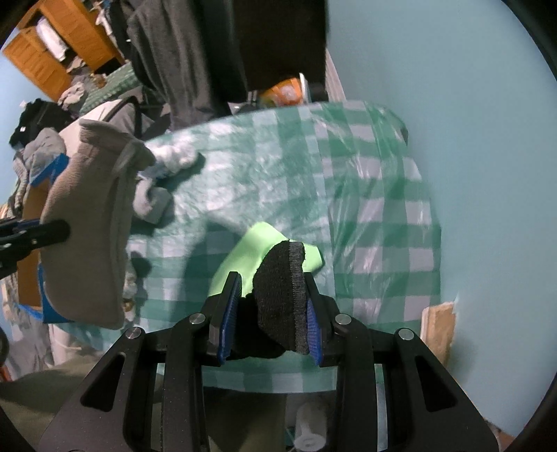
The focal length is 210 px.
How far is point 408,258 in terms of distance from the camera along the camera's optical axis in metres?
0.214

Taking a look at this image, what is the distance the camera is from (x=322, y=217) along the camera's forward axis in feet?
0.810

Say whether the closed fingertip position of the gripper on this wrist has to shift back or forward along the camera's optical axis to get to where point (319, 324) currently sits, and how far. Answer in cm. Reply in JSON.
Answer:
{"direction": "back", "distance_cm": 5.9}

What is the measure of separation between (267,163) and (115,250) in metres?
0.213

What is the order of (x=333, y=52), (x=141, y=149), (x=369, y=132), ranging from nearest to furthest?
(x=141, y=149) < (x=369, y=132) < (x=333, y=52)

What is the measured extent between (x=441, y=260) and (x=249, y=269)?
24.2 cm

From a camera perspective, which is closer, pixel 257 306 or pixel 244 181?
pixel 257 306

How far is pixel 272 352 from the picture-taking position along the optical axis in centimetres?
9.6

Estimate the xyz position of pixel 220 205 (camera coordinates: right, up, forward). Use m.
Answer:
(-0.064, 0.026, 0.276)

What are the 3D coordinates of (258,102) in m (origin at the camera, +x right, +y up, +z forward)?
(-0.046, 0.527, 0.815)

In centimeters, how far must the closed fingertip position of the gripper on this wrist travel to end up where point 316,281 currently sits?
11.5

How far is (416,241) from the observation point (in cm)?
21.6

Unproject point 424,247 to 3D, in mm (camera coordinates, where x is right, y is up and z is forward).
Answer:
(190, -26, 212)

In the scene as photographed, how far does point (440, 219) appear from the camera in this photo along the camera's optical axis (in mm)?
207

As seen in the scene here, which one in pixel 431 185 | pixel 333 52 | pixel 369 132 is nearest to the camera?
pixel 431 185

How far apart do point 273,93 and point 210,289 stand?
2.672ft

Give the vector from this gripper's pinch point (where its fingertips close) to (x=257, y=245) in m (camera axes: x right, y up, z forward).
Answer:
(-0.015, 0.012, 0.123)

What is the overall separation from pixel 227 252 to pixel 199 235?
0.046m

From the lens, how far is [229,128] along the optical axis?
1.003 ft

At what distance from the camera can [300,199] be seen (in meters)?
0.258

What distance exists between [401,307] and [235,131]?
0.329 m

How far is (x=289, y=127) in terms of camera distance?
0.287 m

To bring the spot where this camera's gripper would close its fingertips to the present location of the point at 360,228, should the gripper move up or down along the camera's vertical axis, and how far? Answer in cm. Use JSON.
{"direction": "up", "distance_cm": 3.3}

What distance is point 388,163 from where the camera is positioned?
9.62 inches

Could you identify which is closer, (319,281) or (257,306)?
(257,306)

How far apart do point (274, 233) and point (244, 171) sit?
9.5cm

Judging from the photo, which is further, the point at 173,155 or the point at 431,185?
the point at 173,155
